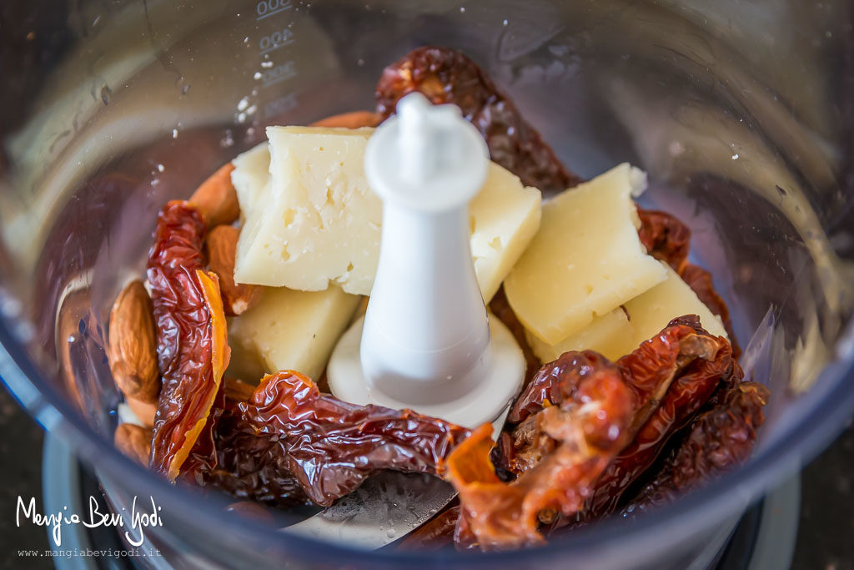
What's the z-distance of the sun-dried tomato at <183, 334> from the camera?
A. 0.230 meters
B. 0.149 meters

A

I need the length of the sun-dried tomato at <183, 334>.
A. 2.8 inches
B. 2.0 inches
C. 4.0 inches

B

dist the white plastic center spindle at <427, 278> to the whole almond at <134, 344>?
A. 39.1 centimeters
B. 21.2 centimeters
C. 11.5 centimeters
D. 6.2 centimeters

D

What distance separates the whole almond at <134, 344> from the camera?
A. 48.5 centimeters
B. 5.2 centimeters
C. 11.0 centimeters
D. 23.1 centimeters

D

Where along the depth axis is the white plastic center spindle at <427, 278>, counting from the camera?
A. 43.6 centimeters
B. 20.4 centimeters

B

